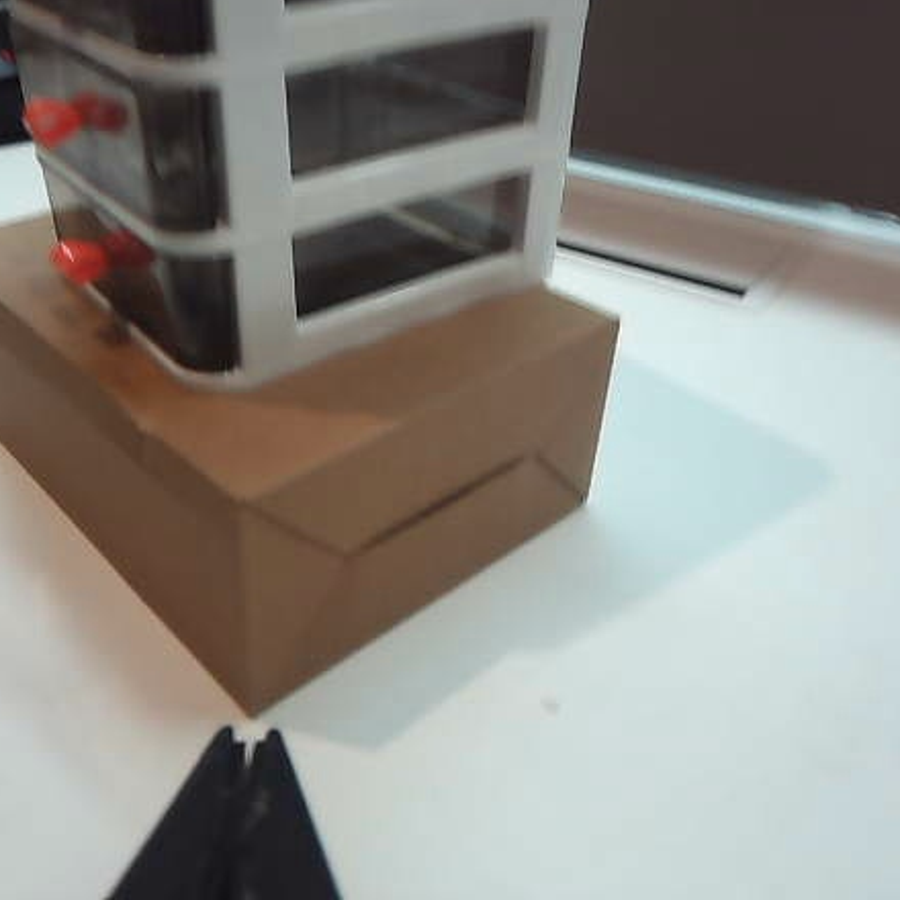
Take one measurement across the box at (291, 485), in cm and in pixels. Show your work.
Actual size ≈ 23.8 cm
Edges: (6, 446), (551, 522)
Apparent size = √((551 − 6)² + (522 − 446)²) = 550 px
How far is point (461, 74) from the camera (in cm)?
30.4
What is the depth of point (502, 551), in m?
0.36
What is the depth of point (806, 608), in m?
0.34
